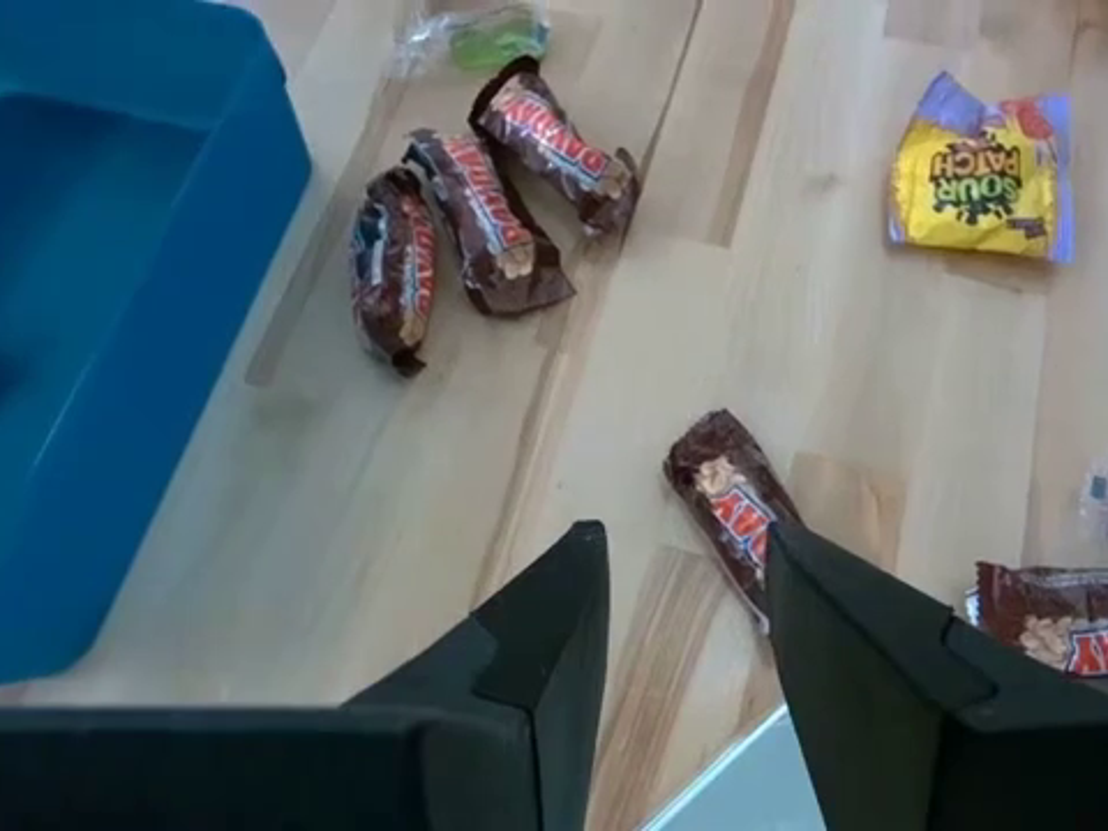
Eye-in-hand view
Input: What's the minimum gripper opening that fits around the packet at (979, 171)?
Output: Around 6.9 centimetres
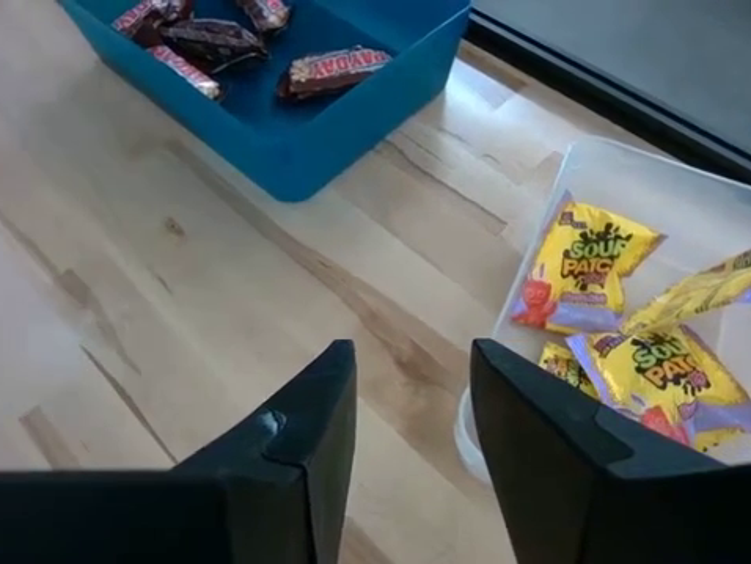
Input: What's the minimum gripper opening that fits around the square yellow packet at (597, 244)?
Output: Around 4.9 centimetres
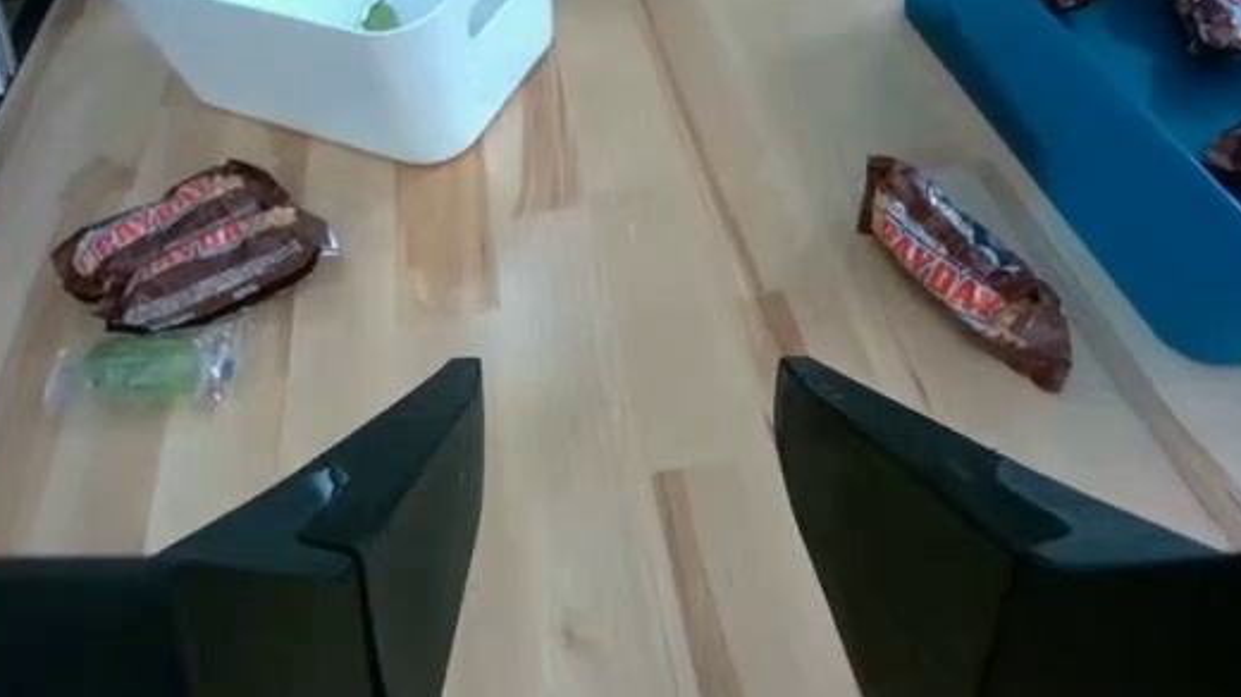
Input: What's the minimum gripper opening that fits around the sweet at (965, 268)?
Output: Around 2.9 centimetres
